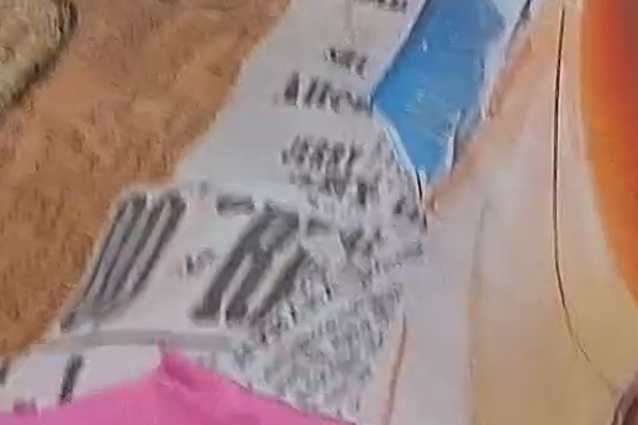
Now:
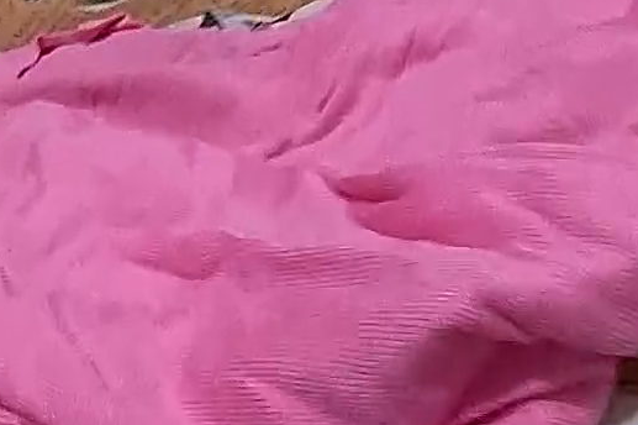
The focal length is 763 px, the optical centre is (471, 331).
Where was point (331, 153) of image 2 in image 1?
out of view
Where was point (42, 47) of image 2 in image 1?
out of view
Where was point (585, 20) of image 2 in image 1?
out of view
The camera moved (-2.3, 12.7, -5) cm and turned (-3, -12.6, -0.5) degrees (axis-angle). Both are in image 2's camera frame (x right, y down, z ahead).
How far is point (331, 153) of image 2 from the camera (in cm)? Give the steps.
Same point in image 1: out of view, so can't triangulate
Estimated depth ≈ 16.4 cm
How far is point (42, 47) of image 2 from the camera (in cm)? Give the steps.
Same point in image 1: out of view, so can't triangulate
Estimated depth ≈ 27.3 cm
